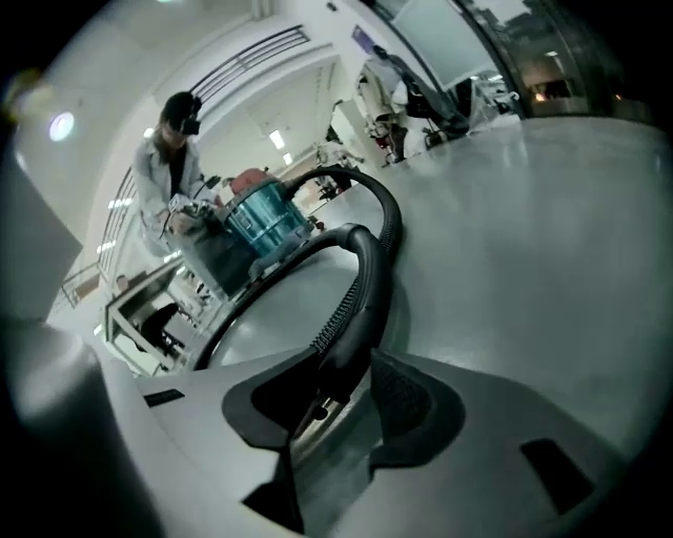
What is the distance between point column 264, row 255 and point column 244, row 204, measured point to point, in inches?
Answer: 8.6 in
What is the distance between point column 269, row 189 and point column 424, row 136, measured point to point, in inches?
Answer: 78.0 in
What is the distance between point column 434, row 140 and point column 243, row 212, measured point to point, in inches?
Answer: 88.5 in
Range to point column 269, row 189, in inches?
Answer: 21.9 in
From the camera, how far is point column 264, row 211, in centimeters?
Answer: 55.5 cm
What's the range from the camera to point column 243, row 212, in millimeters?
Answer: 524 mm
